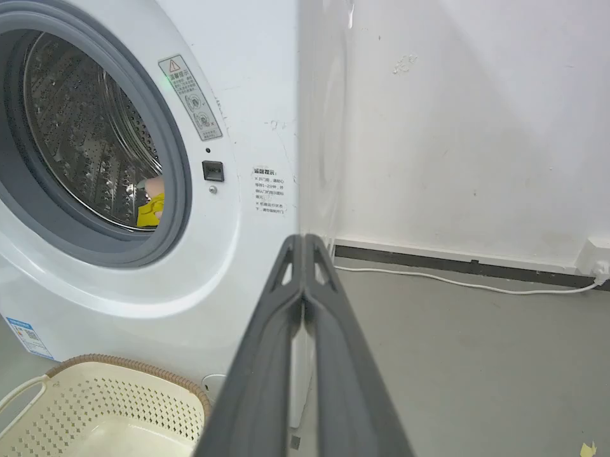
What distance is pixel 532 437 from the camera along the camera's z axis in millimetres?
552

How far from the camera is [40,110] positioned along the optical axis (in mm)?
464

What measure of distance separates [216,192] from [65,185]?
35.8 cm

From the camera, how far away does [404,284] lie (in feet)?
2.90

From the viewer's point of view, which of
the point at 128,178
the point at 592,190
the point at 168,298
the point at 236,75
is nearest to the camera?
the point at 236,75

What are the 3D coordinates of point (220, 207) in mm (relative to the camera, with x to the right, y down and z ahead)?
(-97, -24, 353)

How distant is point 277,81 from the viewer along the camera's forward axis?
25.4 centimetres

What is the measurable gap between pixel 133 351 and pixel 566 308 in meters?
1.00

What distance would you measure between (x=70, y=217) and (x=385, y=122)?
68.1cm

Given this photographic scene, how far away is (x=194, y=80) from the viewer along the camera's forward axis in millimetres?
286

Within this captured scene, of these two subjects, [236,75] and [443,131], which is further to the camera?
[443,131]

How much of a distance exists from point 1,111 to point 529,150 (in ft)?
3.26

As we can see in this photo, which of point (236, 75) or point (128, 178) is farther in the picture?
point (128, 178)

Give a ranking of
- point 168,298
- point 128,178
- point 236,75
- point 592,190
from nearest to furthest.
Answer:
point 236,75, point 168,298, point 128,178, point 592,190

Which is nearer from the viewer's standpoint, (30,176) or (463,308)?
(30,176)

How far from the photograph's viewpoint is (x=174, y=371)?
1.730ft

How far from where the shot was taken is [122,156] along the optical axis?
60.0 cm

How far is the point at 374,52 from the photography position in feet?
2.26

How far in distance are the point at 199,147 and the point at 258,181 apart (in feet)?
0.26

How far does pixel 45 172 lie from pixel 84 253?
0.545ft

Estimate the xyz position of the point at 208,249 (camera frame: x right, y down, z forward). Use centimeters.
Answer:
(-12.1, 2.6, 38.7)

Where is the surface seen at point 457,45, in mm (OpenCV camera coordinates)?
(321, -386, 651)

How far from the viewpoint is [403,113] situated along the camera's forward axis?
2.424 feet
